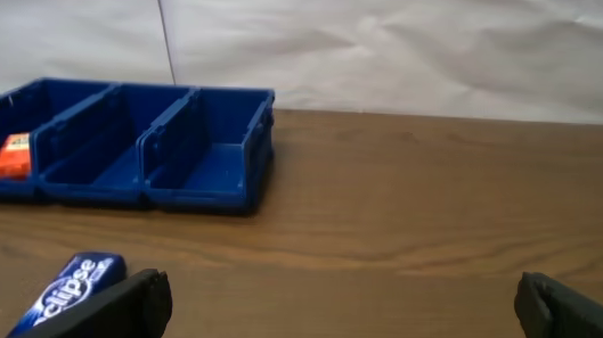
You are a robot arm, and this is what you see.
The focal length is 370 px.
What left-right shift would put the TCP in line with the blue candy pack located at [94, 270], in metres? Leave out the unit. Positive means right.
-0.194
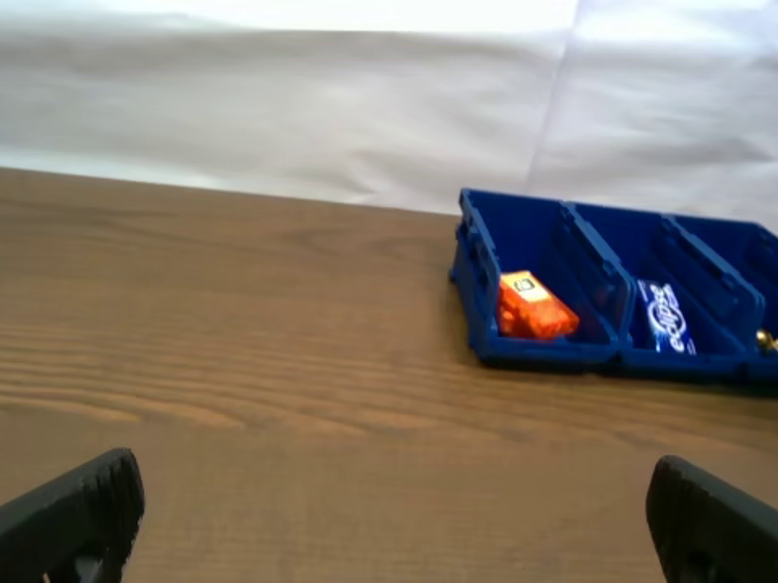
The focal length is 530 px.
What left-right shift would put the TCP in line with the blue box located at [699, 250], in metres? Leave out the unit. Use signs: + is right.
0.238
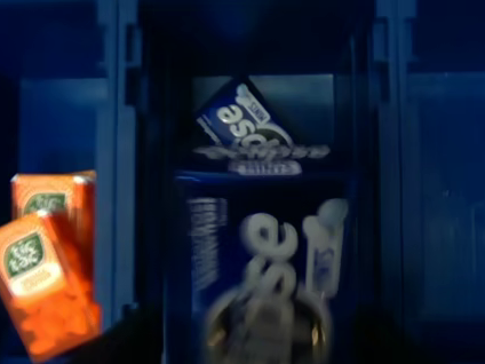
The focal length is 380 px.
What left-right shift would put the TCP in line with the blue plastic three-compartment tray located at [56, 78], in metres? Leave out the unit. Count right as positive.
-0.118
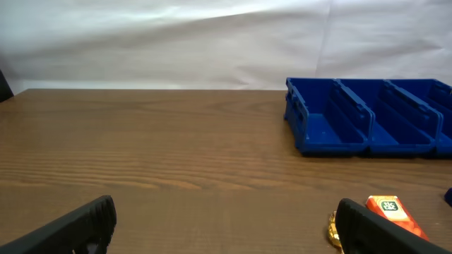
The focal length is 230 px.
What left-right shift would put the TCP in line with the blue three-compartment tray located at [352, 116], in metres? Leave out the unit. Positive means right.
0.201
